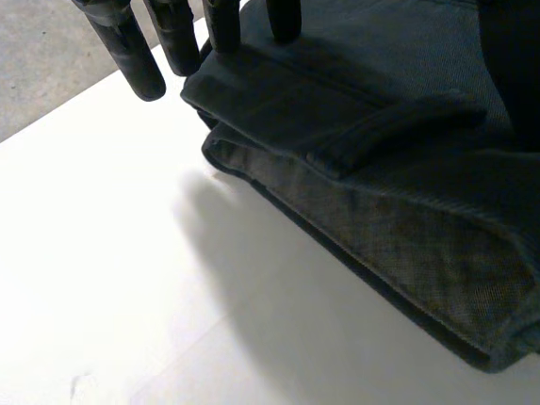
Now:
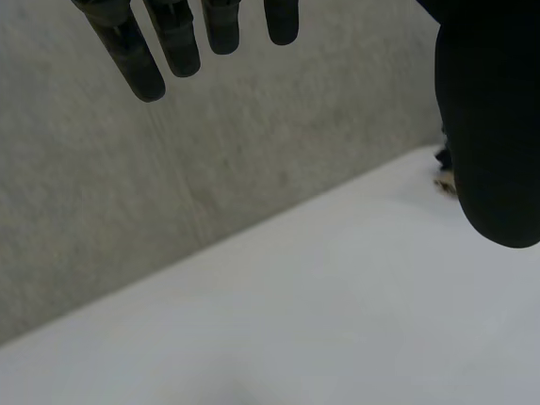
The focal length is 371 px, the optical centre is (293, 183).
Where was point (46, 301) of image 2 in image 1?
out of view
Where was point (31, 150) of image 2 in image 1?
out of view
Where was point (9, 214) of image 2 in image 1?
out of view
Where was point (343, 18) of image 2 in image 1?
out of view
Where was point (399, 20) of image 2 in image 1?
out of view
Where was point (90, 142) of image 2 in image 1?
out of view
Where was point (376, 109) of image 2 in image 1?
out of view
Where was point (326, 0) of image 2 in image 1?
out of view
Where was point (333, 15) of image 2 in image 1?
out of view
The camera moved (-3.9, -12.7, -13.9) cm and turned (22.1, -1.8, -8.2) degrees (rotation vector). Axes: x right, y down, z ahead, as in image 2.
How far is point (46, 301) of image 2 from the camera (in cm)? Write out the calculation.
Match in image 1: out of view, so can't triangulate
Estimated depth ≈ 62.9 cm
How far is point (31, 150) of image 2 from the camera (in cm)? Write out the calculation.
Match in image 1: out of view, so can't triangulate
Estimated depth ≈ 59.5 cm
